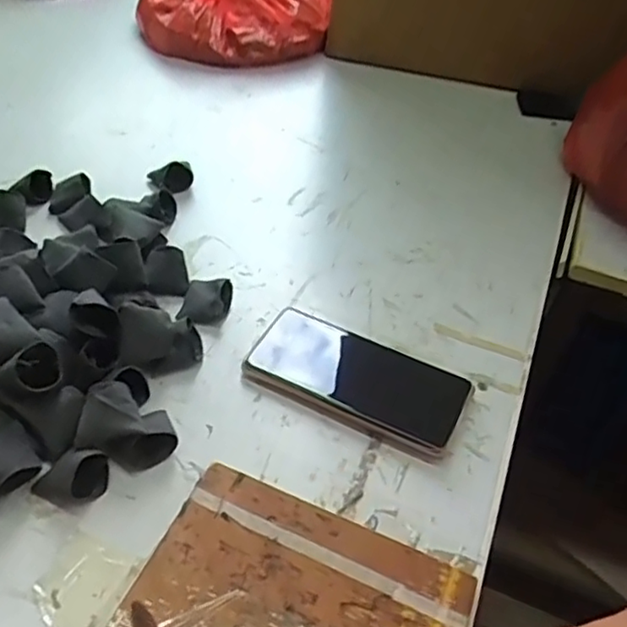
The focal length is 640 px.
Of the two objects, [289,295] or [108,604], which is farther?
[289,295]

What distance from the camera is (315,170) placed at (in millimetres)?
665

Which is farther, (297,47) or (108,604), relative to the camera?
(297,47)

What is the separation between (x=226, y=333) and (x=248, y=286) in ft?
0.184

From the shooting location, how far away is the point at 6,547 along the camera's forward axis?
0.379m

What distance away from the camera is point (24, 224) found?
1.879 ft

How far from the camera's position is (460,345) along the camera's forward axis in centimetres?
52.0

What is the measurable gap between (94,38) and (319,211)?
47.2 centimetres

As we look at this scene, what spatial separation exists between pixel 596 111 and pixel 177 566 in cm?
57.9

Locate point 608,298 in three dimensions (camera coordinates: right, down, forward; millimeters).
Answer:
(282, -14, 608)

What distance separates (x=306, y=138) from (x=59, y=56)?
1.194 ft

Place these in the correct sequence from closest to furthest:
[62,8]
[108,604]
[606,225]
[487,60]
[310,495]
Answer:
[108,604] → [310,495] → [606,225] → [487,60] → [62,8]

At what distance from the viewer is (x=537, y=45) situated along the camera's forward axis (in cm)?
60.2

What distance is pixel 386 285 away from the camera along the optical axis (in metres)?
0.562

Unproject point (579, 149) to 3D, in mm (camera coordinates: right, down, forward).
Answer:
(303, -186, 726)

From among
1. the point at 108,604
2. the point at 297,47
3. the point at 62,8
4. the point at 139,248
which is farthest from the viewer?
the point at 62,8

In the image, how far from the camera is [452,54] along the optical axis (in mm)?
753

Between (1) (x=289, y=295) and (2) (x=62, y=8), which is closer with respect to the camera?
(1) (x=289, y=295)

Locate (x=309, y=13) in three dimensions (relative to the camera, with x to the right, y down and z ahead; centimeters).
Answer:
(-0.5, -39.2, 83.8)

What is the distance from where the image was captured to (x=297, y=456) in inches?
17.16

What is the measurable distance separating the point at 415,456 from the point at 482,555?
0.251 ft

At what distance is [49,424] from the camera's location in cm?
41.9

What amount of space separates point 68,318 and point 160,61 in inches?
20.39
